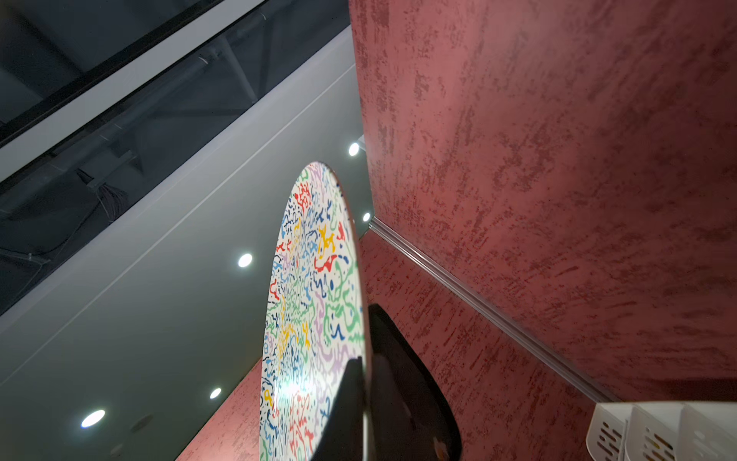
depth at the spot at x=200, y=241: 179.7 centimeters
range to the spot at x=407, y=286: 86.1 centimeters
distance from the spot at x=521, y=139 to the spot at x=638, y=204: 14.5 centimeters
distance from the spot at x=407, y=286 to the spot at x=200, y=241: 159.0 centimeters
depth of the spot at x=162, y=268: 167.0 centimeters
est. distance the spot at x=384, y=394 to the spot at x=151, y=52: 152.2 centimeters
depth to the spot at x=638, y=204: 29.8 centimeters
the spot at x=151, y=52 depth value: 107.5 centimeters
